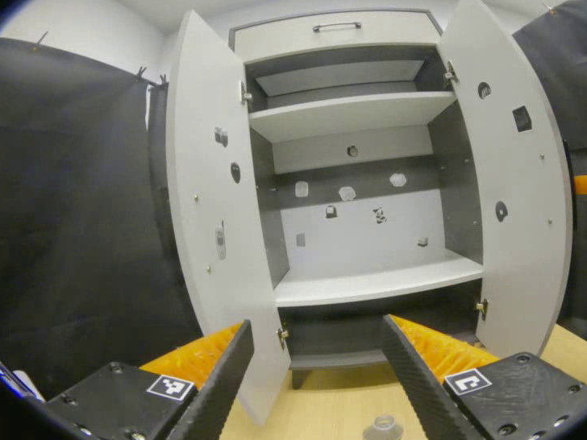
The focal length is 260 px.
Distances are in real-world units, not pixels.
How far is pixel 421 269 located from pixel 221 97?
23.18 inches

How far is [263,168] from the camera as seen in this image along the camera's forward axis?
63.2cm

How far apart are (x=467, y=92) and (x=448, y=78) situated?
78 mm

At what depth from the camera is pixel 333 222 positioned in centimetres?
74.4

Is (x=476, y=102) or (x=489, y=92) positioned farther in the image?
(x=476, y=102)

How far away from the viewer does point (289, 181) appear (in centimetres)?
75.1

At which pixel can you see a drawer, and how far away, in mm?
(335, 31), 433 mm

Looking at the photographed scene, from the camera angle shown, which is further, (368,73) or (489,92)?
(368,73)

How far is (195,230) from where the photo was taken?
280mm

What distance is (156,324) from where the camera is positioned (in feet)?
2.912

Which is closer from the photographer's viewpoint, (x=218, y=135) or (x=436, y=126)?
(x=218, y=135)

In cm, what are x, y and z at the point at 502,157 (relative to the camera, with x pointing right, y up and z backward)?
(34.1, 11.3, -30.8)

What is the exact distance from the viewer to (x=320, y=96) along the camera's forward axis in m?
0.700

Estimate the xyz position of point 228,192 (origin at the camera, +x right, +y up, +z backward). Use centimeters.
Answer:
(-9.9, 4.7, -38.1)

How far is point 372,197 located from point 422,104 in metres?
0.334

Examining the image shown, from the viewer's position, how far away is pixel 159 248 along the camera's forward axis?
1.004 meters

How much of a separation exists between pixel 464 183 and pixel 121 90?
1.316 meters

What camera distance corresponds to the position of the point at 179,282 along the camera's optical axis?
3.518 feet
